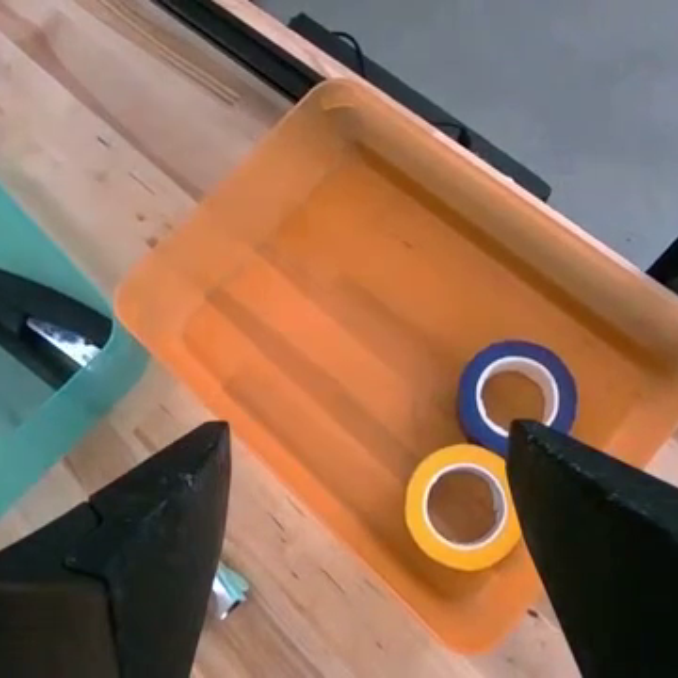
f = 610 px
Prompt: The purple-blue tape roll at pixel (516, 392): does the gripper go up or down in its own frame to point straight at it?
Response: down

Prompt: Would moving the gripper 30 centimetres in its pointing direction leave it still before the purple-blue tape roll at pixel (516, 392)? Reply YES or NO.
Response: NO

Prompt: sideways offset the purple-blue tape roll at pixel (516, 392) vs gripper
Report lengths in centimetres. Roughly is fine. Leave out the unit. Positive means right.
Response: 10

